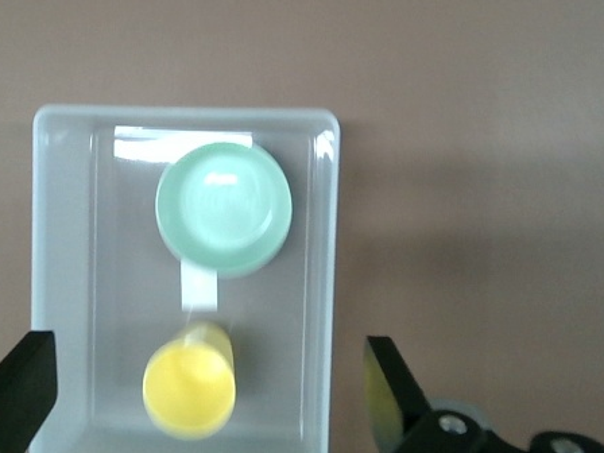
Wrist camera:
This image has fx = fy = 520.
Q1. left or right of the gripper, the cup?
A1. left

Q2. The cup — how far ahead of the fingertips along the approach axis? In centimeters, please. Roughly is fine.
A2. 27 centimetres

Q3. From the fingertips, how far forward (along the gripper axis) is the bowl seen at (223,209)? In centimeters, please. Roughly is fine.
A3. 34 centimetres

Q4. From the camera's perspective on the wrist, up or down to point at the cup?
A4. down

